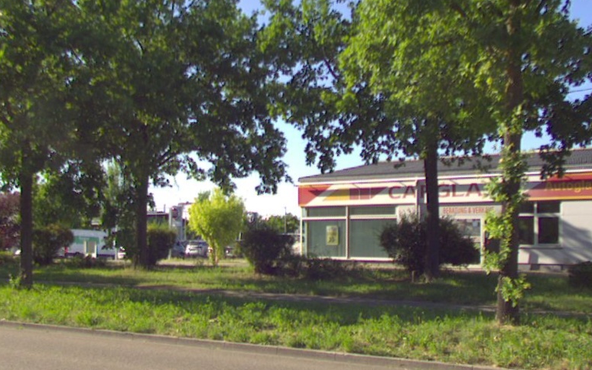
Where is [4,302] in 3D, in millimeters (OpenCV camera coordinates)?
(-6812, 2660, 17164)

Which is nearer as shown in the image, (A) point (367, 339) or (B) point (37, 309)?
(A) point (367, 339)

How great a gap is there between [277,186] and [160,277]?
6.08 metres

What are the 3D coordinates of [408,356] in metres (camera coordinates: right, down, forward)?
(1.54, 2.34, 10.77)

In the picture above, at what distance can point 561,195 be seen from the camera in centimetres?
3109

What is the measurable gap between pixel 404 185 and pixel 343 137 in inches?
413

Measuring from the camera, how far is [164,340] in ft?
41.9

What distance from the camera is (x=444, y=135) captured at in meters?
21.2

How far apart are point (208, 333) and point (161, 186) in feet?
20.6

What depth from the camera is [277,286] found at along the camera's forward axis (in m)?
23.4

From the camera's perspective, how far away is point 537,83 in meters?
14.7

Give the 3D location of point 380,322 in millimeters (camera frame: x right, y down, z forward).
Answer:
(1351, 2173, 12512)

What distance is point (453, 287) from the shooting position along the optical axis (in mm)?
20975

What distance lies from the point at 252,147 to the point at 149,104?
32.3 feet

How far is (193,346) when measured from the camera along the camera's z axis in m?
12.4

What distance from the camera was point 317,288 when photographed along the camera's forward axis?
2208cm

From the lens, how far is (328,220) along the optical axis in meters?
36.8

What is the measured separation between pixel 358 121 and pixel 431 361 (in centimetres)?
1453

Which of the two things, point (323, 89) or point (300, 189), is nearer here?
point (323, 89)

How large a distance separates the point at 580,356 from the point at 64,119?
11385 millimetres

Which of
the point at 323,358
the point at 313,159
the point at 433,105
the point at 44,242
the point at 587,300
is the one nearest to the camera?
the point at 323,358

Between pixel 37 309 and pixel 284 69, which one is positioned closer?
pixel 37 309

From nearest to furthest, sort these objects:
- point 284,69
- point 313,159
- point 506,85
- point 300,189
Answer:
point 506,85 → point 313,159 → point 284,69 → point 300,189
